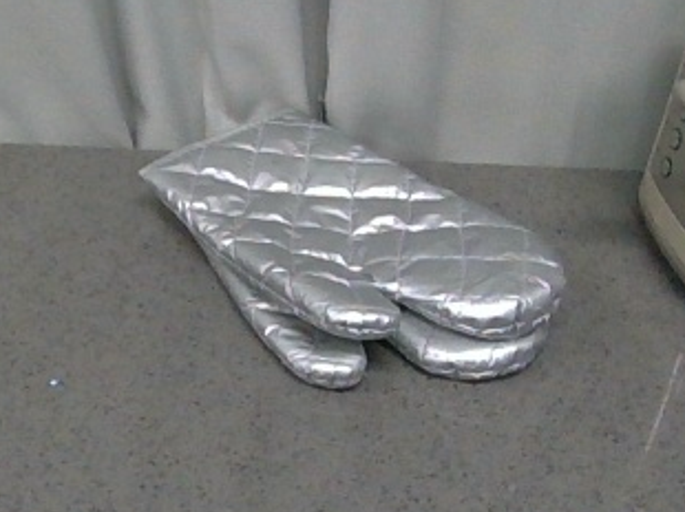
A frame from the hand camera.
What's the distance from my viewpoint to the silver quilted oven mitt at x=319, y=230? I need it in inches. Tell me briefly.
Maybe 22.3 inches.
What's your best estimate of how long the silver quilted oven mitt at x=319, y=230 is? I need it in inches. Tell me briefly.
It's about 11.0 inches long.
